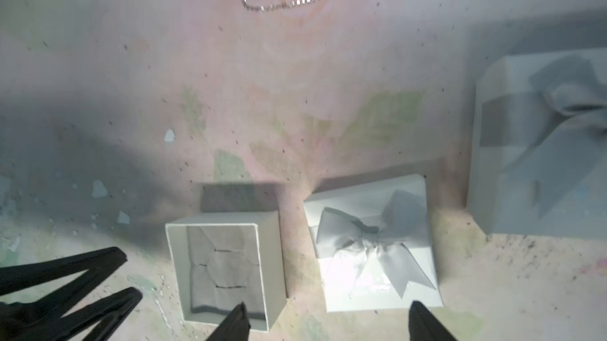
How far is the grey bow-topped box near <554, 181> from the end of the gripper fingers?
117 millimeters
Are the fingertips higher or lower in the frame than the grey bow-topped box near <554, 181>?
lower
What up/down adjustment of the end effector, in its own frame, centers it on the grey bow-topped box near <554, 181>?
up by 43 millimeters
